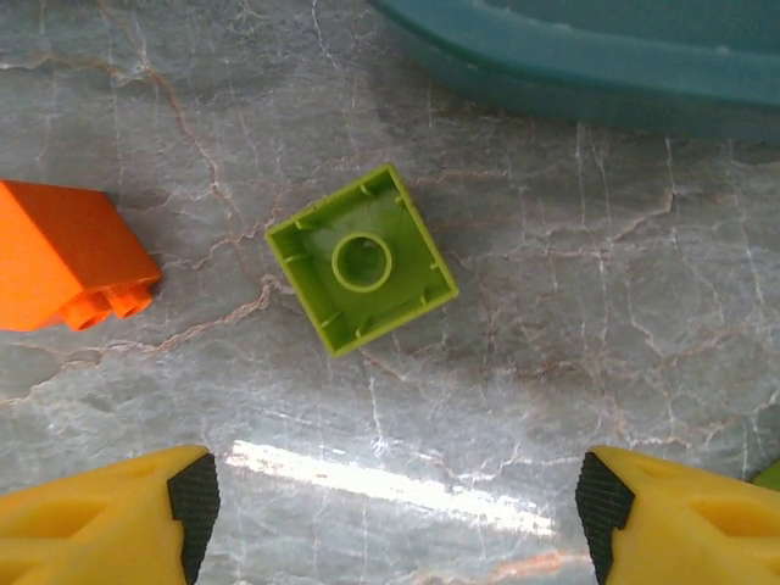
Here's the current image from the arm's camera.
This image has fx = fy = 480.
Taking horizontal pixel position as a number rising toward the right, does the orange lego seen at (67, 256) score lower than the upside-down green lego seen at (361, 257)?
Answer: Yes.
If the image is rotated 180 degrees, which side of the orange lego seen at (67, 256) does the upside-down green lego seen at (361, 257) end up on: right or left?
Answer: Left.
